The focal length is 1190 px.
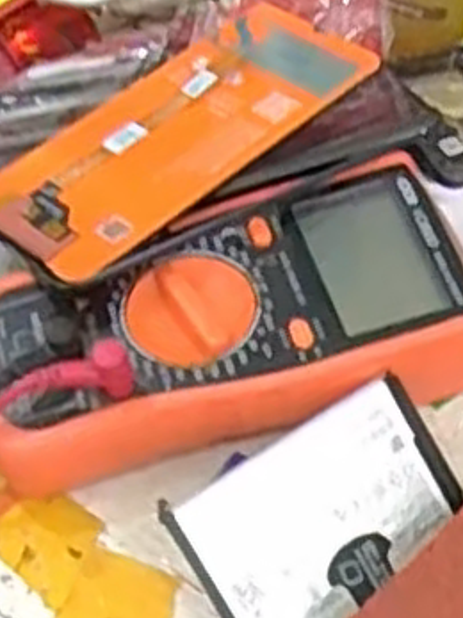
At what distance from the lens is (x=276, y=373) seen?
399 mm

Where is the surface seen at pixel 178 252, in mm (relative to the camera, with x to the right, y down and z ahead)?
(-19, -20, 428)

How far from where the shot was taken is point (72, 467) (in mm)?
410

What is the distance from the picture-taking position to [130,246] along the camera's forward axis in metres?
0.419

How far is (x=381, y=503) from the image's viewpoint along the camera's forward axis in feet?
1.268

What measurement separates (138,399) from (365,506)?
0.275ft

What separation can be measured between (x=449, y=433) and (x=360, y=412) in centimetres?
5.2

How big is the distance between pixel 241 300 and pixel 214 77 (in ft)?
0.353

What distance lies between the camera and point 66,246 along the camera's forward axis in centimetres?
42.0

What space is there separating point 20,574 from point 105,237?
0.120 meters

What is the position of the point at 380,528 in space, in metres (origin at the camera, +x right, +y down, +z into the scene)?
(0.049, 0.072, 0.385)

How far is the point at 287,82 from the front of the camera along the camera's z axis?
1.539ft

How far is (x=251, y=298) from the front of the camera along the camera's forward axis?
0.413 m

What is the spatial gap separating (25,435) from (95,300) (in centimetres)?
5.4

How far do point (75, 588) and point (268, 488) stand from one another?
0.242 ft

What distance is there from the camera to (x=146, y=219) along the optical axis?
42.4 centimetres

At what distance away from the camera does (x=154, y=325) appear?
414 millimetres

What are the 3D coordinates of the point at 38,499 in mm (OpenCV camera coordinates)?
(-68, 67, 415)
